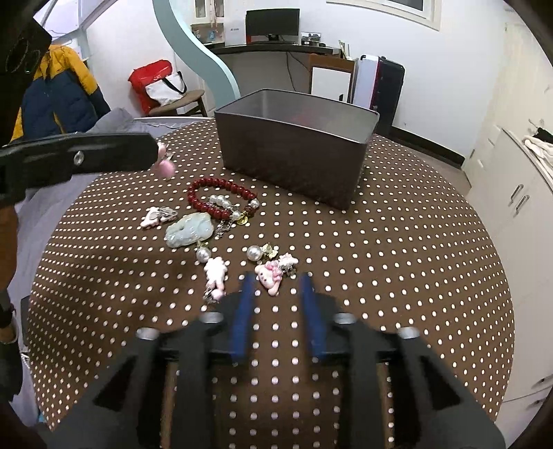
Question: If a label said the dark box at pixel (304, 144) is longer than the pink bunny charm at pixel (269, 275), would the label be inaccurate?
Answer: No.

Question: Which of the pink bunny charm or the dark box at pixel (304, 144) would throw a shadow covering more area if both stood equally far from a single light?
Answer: The dark box.

